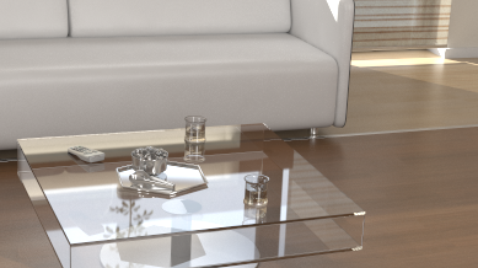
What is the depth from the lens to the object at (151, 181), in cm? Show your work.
Opposite edges: (130, 181), (174, 184)
Real size parallel to the image plane: about 14.1 cm
Size in pixels = sqrt((174 - 130)^2 + (184 - 181)^2) = 44 px
Focal length: about 1090 px
Depth = focal length * real size / size in pixels = 1090 * 14.1 / 44 = 349.3 cm
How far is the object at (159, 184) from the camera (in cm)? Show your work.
Opposite edges: (118, 184), (206, 179)
Real size parallel to the image plane: about 28.3 cm
Size in pixels = sqrt((206 - 118)^2 + (184 - 179)^2) = 88 px
Depth = focal length * real size / size in pixels = 1090 * 28.3 / 88 = 350.5 cm
